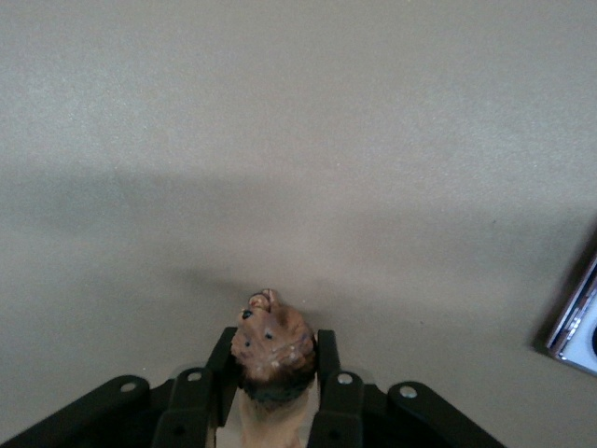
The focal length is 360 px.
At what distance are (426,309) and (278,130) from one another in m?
0.12

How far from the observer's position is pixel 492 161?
17.4 cm

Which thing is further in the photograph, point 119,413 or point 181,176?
point 181,176

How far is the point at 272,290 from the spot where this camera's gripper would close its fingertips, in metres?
0.04

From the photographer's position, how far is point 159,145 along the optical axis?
0.595 feet

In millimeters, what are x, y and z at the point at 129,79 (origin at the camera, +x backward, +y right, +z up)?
(-177, -85, 73)

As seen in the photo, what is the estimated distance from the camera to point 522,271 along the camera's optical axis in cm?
18.1

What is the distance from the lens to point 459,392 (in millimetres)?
192

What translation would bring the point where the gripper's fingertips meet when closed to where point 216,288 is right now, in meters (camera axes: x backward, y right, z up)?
(-0.026, -0.034, 0.030)

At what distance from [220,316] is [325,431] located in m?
0.12

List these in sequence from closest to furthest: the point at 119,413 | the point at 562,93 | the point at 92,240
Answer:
the point at 119,413 → the point at 562,93 → the point at 92,240

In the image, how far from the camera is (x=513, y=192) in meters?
0.18

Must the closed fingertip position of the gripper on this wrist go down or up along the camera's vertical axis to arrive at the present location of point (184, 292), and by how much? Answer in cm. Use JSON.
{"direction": "up", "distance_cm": 2.8}

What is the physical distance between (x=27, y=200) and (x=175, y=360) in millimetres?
116

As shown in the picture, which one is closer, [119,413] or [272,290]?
[119,413]

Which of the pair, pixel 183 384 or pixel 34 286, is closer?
pixel 183 384

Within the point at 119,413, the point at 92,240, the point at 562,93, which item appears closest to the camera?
the point at 119,413

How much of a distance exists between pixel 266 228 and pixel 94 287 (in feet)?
0.33

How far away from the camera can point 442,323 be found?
7.37 inches

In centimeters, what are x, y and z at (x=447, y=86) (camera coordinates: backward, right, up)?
(-17.1, 6.9, 6.7)

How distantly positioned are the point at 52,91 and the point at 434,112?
0.621ft

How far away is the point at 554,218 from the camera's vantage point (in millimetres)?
177

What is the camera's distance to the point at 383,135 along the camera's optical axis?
17.5cm

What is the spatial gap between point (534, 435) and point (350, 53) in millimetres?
221

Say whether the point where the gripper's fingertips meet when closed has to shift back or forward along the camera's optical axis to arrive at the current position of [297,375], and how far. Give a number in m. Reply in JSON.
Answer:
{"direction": "back", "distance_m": 0.041}

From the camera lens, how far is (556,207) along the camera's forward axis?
0.18 m

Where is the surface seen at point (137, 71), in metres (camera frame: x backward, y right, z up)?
(-0.177, -0.081, 0.077)
